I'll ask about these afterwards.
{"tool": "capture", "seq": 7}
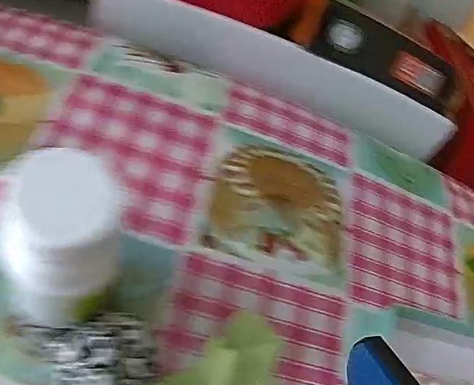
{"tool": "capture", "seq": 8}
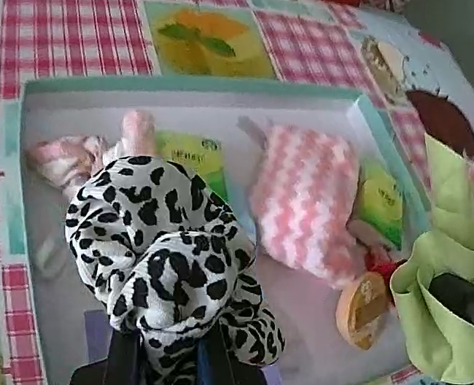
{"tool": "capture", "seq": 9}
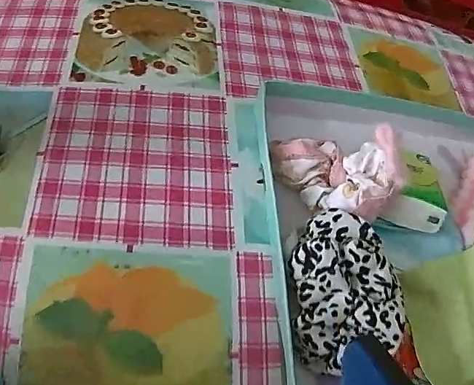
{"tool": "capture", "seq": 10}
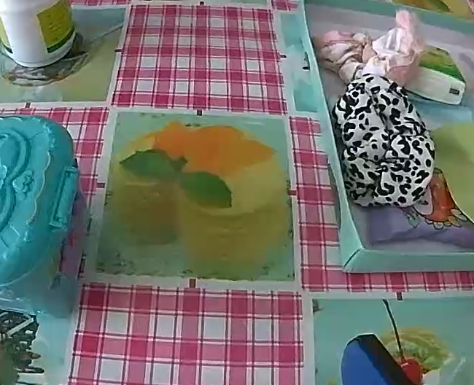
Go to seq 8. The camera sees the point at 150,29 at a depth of 370 mm.
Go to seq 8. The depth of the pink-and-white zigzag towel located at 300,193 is 280 mm.
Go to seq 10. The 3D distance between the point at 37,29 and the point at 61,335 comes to 207 mm.
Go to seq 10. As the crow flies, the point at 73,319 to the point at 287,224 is 134 mm.
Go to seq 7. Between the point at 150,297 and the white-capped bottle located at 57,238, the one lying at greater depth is the point at 150,297.
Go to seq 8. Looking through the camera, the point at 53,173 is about 242 mm away.
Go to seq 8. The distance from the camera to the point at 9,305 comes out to 218 mm.
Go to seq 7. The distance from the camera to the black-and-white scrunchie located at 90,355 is 195 mm.
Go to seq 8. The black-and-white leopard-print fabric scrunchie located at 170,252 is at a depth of 101 mm.
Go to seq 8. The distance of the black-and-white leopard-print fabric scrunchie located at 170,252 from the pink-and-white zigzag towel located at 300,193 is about 188 mm.
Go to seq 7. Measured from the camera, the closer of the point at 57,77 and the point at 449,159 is the point at 57,77.
